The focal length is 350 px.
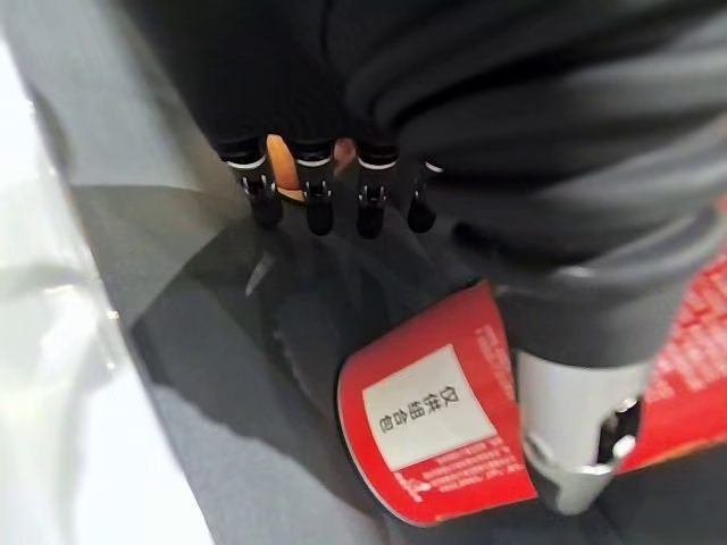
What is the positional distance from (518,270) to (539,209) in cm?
1.0

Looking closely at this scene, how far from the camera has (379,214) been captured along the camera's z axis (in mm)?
177

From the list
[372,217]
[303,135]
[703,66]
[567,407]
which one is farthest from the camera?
[372,217]

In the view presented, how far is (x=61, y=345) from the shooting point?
0.090 m

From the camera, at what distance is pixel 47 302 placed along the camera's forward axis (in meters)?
0.092

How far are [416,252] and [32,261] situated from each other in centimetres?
21.8

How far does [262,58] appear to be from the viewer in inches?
2.49

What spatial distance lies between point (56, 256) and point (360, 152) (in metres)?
0.103

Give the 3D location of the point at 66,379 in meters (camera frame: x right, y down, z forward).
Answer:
(-0.077, 0.022, 0.088)

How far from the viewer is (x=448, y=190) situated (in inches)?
2.23

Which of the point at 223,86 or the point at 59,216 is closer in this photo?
the point at 223,86

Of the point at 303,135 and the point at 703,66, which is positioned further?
the point at 303,135

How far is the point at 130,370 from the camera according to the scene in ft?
0.316

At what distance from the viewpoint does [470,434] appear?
10.9 centimetres

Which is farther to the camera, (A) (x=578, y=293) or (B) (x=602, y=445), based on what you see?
(B) (x=602, y=445)

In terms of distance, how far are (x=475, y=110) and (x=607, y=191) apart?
0.063 ft

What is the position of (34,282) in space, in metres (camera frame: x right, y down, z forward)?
(-0.089, -0.003, 0.092)

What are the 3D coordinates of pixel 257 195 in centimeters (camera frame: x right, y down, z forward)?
(-4.8, -4.1, 14.7)

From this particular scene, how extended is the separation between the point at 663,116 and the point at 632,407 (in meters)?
0.050

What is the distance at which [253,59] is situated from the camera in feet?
0.210

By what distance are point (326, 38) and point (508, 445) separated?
0.108 m

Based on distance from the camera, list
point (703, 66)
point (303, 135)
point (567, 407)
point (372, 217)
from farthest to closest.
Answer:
point (372, 217)
point (303, 135)
point (567, 407)
point (703, 66)

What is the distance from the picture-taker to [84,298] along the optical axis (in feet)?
0.318
